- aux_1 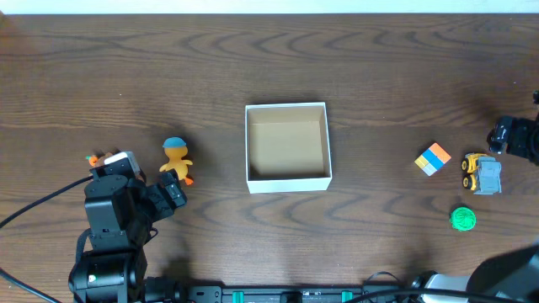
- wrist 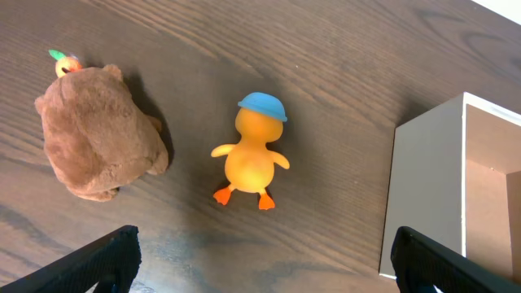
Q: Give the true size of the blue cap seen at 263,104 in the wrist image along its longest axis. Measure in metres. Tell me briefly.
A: Roughly 0.042 metres.
